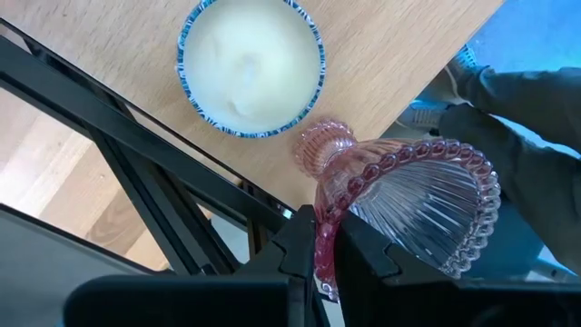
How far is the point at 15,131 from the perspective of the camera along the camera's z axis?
0.269 meters

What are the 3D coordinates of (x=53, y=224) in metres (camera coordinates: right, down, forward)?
(-0.258, 0.063, 0.312)

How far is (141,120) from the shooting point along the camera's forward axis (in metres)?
0.152

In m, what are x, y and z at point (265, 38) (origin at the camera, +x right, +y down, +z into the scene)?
(-0.011, -0.052, 0.119)

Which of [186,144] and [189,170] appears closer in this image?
[189,170]

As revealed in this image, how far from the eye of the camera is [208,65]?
0.390 feet

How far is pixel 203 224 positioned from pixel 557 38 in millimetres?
1720

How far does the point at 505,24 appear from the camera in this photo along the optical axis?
1.190 meters

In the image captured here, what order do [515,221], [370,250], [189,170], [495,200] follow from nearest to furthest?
[370,250]
[495,200]
[189,170]
[515,221]

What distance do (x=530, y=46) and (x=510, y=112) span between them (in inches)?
18.76

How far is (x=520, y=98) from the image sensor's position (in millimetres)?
960

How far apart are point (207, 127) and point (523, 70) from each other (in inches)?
62.93

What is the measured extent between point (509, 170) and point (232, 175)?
3.257 ft

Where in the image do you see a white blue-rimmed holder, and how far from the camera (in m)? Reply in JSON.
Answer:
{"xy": [250, 67], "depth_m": 0.126}

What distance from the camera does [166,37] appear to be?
0.138m

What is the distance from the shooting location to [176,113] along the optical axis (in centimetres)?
15.4

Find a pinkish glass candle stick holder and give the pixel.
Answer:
[398, 204]

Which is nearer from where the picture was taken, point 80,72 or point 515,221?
point 80,72

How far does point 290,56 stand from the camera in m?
0.123
